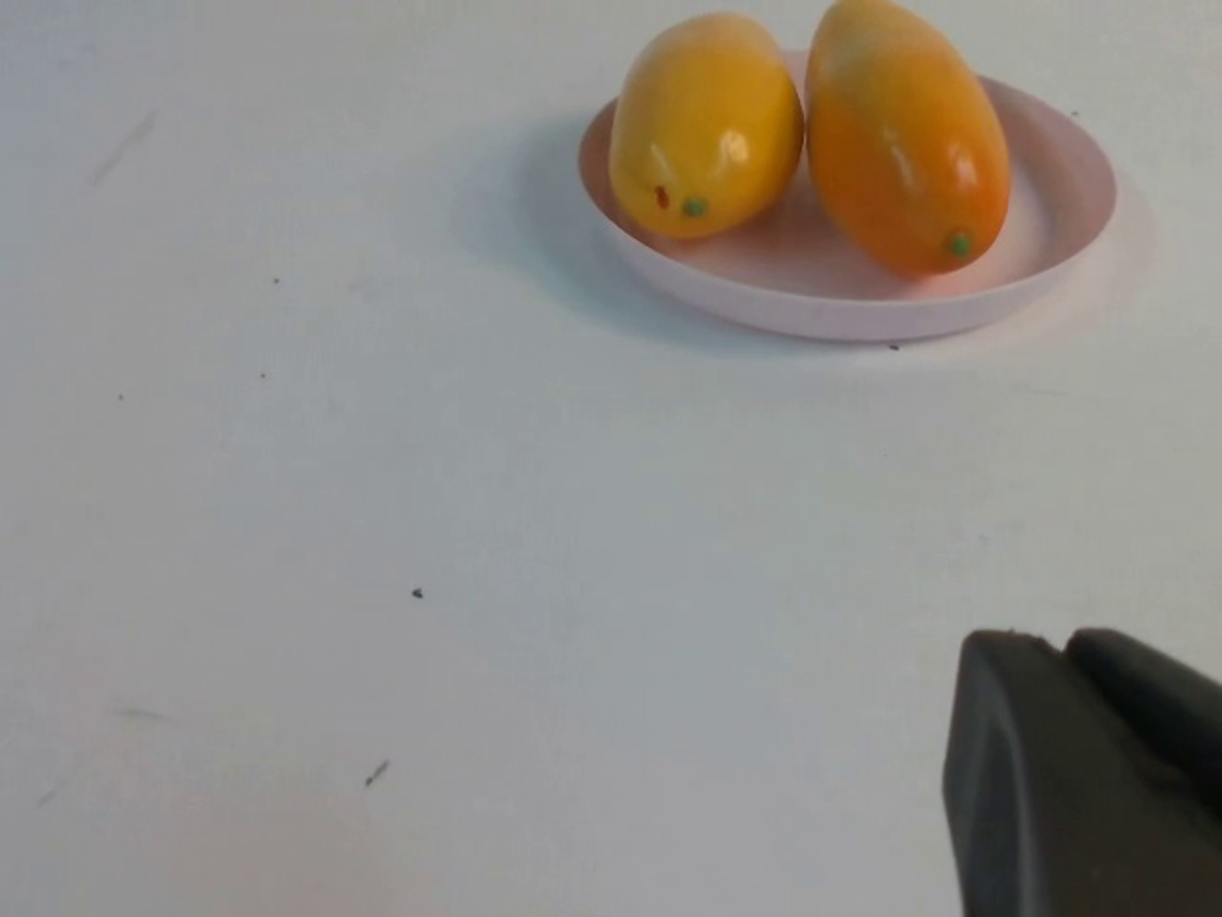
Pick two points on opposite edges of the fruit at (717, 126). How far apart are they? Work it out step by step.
Real span ≈ 6.2 cm
Endpoints: (613, 126), (802, 126)
Span in pixels = 802 - 613 = 189 px
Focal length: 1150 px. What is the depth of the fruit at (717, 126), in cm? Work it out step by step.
Distance = focal length × real span / span in pixels = 1150 × 6.2 / 189 = 37.7 cm
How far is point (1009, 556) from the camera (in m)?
0.292
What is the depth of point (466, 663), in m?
0.270
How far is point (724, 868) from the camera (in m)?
0.231
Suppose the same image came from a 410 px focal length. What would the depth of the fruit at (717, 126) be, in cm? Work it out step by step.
Distance = focal length × real span / span in pixels = 410 × 6.2 / 189 = 13.4 cm
